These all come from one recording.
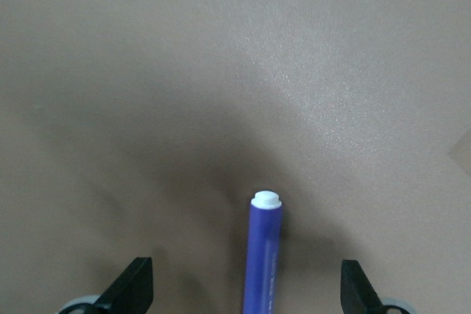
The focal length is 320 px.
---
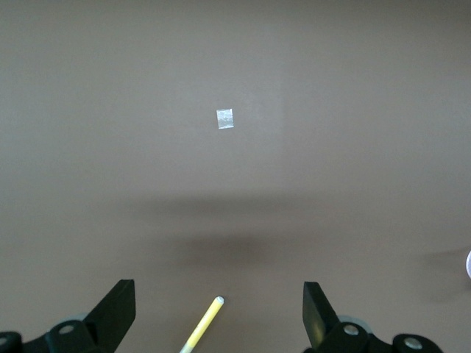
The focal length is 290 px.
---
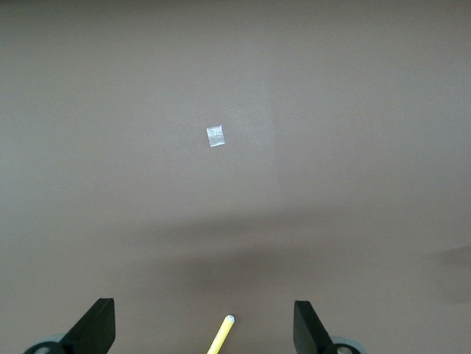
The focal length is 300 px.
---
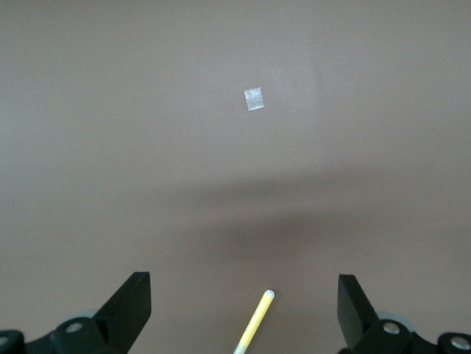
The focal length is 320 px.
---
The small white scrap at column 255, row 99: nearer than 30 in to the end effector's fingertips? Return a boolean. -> True
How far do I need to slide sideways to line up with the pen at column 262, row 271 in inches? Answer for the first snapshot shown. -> right by 0.3
